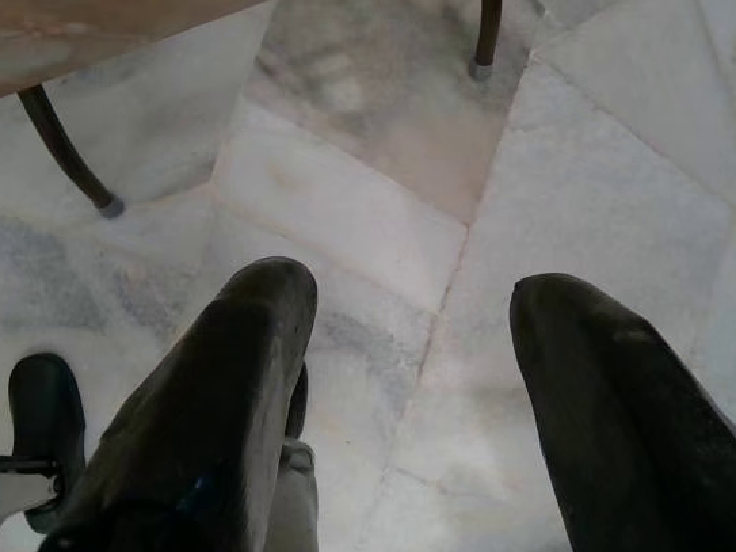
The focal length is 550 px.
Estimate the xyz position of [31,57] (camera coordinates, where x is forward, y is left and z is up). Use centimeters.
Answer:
(34.4, 21.5, 14.0)

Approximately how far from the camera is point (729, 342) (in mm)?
707

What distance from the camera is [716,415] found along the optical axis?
84mm

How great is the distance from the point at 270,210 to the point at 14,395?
0.348 metres

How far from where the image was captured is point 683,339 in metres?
0.700

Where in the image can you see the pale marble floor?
(385, 151)

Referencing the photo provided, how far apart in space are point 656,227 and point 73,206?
0.711 metres

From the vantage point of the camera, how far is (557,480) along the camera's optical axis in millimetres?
97

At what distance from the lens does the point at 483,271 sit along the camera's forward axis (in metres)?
0.672

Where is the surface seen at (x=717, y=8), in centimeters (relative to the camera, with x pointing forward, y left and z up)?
(69.5, -45.7, 34.9)

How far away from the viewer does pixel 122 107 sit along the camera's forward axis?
2.051ft

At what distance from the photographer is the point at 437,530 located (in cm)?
67.0

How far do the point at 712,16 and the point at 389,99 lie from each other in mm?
442

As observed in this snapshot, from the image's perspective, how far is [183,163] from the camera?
0.634m

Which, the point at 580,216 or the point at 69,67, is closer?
the point at 69,67

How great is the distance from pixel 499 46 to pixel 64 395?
0.656 m

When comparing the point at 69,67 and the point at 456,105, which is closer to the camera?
the point at 69,67

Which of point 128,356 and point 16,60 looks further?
point 128,356
